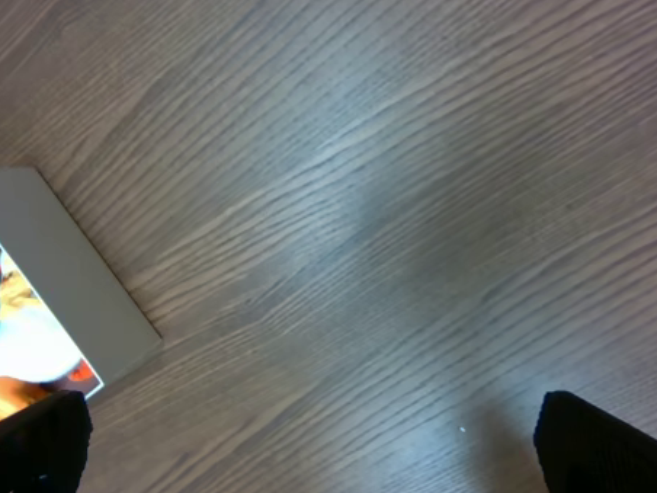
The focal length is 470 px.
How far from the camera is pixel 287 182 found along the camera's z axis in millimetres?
378

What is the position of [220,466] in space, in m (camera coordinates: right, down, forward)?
(-0.100, 0.202, 0.429)

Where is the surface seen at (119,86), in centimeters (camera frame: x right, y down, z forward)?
(-17.3, -13.3, 38.1)

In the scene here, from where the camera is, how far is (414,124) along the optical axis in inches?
14.14

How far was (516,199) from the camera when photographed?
0.360m

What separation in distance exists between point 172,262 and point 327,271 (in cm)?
13.5

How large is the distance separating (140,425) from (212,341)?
0.116 m

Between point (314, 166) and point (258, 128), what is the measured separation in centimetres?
5.5

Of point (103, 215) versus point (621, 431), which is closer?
point (621, 431)

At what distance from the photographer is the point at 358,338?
393 millimetres

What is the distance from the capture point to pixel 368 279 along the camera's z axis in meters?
0.384

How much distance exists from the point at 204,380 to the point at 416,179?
252mm

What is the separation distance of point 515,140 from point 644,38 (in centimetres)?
10.5

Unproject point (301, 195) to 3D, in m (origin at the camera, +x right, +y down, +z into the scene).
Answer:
(-0.022, -0.041, 0.379)

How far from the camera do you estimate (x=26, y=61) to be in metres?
0.387

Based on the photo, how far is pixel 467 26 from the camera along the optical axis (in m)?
0.344

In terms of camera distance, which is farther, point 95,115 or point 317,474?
point 317,474

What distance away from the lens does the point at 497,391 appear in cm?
38.7

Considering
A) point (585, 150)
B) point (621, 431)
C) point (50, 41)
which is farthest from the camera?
point (50, 41)

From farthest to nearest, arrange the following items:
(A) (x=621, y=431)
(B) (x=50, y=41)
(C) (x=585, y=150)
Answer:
(B) (x=50, y=41), (C) (x=585, y=150), (A) (x=621, y=431)

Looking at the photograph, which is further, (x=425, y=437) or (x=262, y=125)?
(x=425, y=437)

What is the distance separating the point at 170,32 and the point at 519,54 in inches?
10.48

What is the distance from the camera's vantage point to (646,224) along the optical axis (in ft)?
1.157
